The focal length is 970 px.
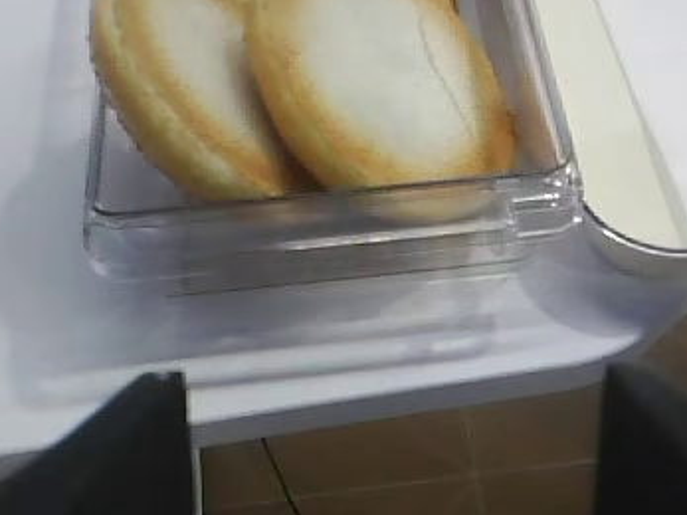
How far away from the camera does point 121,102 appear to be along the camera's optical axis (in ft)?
0.866

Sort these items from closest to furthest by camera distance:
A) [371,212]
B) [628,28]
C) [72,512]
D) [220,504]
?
1. [72,512]
2. [371,212]
3. [628,28]
4. [220,504]

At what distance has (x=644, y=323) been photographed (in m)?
0.293

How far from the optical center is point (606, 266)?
0.303 metres

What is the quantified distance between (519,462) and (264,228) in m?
0.872

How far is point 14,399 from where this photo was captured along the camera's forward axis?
29.2 centimetres

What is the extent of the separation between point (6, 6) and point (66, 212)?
11.4cm

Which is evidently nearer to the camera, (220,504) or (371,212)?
(371,212)

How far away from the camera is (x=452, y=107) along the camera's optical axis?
28.7 centimetres

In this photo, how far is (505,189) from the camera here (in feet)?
0.855

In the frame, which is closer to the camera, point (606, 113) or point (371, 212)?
point (371, 212)

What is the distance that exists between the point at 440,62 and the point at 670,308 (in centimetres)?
10.3

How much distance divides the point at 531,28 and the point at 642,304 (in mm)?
92

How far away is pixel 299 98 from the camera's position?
0.265m

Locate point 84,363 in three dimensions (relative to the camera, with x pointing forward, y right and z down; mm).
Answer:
(298, -78, 32)

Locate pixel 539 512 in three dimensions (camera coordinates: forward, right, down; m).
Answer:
(1.043, 0.212, 0.274)

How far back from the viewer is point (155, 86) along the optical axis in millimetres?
261

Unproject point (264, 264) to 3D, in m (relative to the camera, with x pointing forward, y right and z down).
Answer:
(0.278, -0.023, 0.002)

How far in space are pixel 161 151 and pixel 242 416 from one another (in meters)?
0.079

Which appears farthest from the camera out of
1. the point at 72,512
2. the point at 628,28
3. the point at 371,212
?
the point at 628,28

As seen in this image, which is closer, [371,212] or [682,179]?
[371,212]

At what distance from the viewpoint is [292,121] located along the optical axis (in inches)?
10.43

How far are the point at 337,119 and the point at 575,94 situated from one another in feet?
0.384
